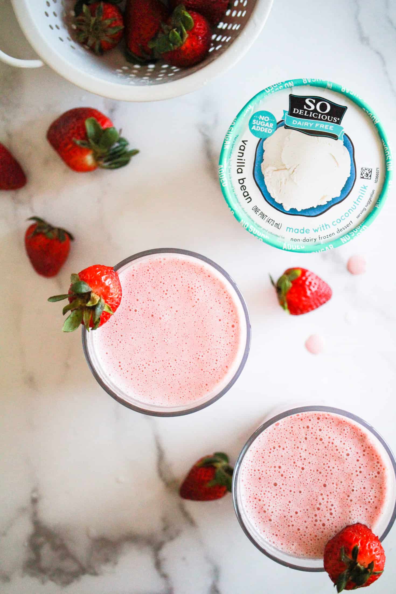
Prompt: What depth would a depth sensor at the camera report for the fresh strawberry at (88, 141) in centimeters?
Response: roughly 36.1 cm

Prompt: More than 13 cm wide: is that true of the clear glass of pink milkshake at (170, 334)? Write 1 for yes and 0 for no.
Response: 0

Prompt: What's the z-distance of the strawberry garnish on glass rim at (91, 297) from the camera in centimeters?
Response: roughly 32.2 cm

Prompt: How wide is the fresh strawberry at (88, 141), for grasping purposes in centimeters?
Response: roughly 3.4 cm

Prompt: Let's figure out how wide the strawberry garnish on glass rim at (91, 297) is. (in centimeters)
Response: roughly 2.6 cm

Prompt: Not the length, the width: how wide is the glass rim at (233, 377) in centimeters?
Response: roughly 8.5 cm

